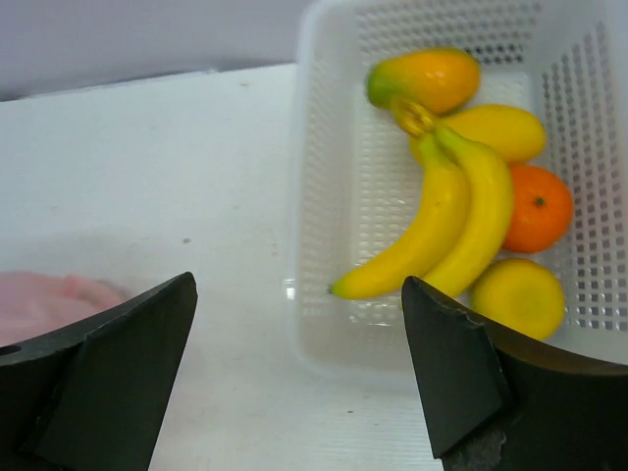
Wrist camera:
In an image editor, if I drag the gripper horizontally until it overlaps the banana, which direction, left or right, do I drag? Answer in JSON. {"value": "right"}
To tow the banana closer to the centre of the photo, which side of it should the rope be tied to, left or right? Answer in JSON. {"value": "left"}
